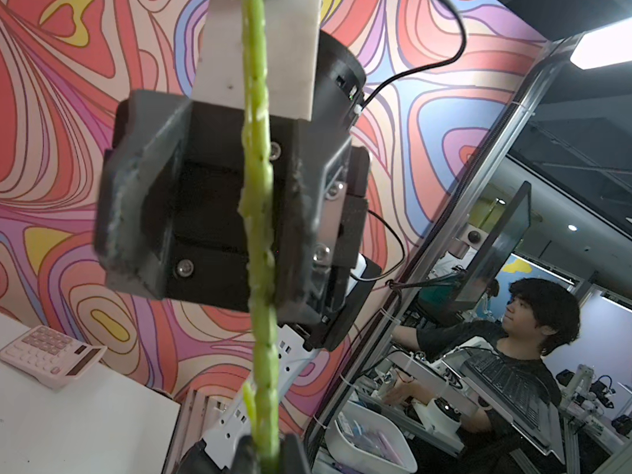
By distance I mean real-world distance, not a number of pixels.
distance from the spot at pixel (12, 19) to the spot at pixel (51, 287) is roughly 479 mm
Of the spot at pixel (292, 401) and the spot at pixel (12, 19), nearest the camera position is the spot at pixel (12, 19).
In terms of distance to the camera, between the spot at pixel (353, 78) and the spot at pixel (51, 287) the larger belongs to the spot at pixel (51, 287).
The spot at pixel (313, 399) lies at roughly 892 mm from the camera.
Along the camera's viewing axis, the spot at pixel (209, 385) is 859 mm out.
From where the picture was taken, the spot at pixel (234, 376) is about 864 mm away.
The Euclidean distance from the spot at pixel (234, 376) to the spot at pixel (313, 399) measures 182 mm.
